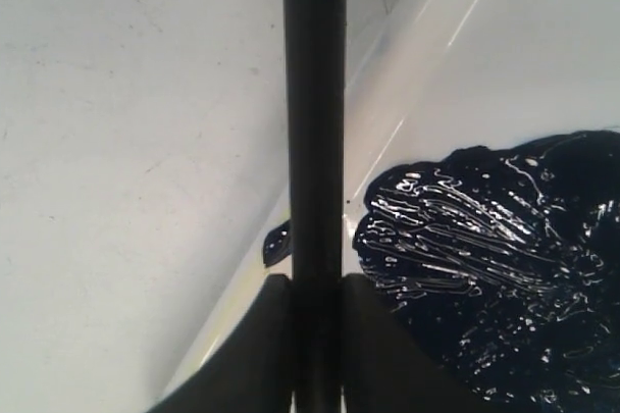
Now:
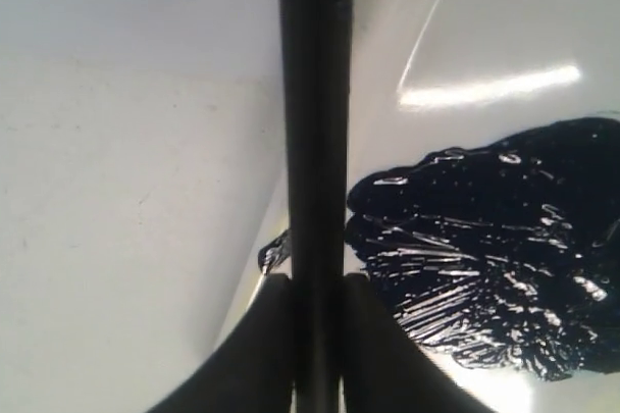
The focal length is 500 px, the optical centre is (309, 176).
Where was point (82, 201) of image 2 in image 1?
[83, 160]
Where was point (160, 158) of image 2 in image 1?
[185, 120]
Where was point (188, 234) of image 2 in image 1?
[187, 216]
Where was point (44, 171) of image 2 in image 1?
[55, 119]
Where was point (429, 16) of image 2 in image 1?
[478, 7]
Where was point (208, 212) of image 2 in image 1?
[217, 192]
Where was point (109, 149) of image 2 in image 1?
[134, 102]
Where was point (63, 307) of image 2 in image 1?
[13, 299]
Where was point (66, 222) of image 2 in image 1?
[57, 185]
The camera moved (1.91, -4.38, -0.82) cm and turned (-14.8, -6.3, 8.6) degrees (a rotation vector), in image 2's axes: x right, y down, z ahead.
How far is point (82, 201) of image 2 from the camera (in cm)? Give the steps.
Same point in image 1: (83, 160)
Lens distortion: small
Without the rotation = (83, 160) rotated by (14.8, 6.3, -8.6) degrees = (131, 61)
Shift in y = 61 - 201 = -140 px
Pixels from centre = 61 - 176 = -115 px
Depth = (focal length × move down - pixels from centre × move ahead) / shift = (500 × (-4.38) - (-115) × (-0.82)) / (-140) = (-2190 - 94.3) / (-140) = -2284.3 / (-140) = 16.3 cm
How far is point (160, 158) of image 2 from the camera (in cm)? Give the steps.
Same point in image 1: (185, 120)
Lens distortion: small
Without the rotation = (185, 120) rotated by (14.8, 6.3, -8.6) degrees = (219, 2)
Shift in y = 2 - 158 = -156 px
Pixels from centre = 2 - 176 = -174 px
Depth = (focal length × move down - pixels from centre × move ahead) / shift = (500 × (-4.38) - (-174) × (-0.82)) / (-156) = (-2190 - 142.68) / (-156) = -2332.68 / (-156) = 15.0 cm
